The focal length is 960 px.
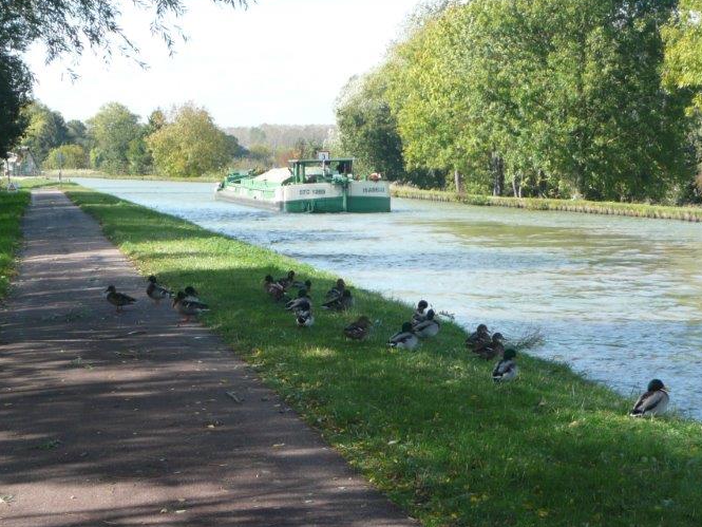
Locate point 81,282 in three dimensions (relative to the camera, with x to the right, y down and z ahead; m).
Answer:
(-5.35, 0.38, 18.98)

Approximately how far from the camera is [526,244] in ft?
114

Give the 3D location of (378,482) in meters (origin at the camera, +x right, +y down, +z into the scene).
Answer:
(0.19, 1.55, 6.84)

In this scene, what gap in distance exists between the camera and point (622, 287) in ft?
75.5

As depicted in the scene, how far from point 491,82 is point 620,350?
46.0 m

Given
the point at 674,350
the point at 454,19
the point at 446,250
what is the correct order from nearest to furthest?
the point at 674,350, the point at 446,250, the point at 454,19

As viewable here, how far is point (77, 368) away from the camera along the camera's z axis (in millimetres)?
10916

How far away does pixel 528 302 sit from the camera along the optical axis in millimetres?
20540

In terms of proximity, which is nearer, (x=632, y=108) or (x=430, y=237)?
(x=430, y=237)

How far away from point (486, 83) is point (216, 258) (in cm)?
3912

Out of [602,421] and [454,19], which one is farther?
[454,19]

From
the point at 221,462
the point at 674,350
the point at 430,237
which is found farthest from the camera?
the point at 430,237

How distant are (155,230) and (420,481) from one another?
27.5m

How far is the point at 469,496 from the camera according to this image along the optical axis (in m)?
6.51

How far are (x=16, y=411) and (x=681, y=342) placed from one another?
36.8 feet

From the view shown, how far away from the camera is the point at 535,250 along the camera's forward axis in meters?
32.2

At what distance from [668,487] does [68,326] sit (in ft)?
30.9

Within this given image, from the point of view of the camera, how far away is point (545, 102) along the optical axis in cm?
5563

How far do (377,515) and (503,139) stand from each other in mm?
54305

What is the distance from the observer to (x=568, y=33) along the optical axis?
178 ft

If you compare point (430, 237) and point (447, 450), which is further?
point (430, 237)

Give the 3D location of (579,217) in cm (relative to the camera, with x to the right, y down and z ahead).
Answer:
(1159, -236, 4898)

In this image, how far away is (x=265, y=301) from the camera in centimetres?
1603
